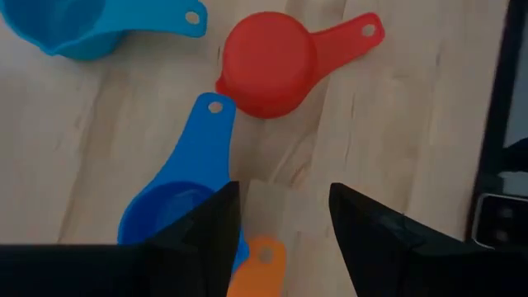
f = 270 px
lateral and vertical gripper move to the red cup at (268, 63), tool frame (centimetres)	1 left, 5 up
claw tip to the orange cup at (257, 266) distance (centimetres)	12
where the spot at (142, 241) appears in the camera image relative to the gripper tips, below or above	below
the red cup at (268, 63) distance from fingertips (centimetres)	10
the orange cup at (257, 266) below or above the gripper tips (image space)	below
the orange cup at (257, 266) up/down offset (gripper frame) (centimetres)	10 down
